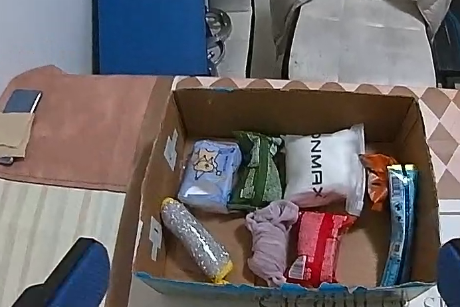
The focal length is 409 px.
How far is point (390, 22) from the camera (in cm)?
118.8
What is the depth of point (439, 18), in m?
1.20
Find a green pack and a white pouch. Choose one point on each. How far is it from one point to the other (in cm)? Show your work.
Green pack: pixel (260, 180), depth ≈ 52.5 cm
White pouch: pixel (325, 167), depth ≈ 51.6 cm
Offset across the image ≈ 8.5 cm
Depth offset = 52.5 − 51.6 = 0.9 cm
Distance = √(offset across the image² + depth offset²) = √(8.5² + 0.9²) = 8.5 cm
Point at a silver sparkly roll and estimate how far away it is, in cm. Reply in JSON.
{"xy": [195, 247], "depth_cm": 46.9}
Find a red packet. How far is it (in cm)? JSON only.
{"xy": [318, 247], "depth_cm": 47.8}
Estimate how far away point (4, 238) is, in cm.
51.5
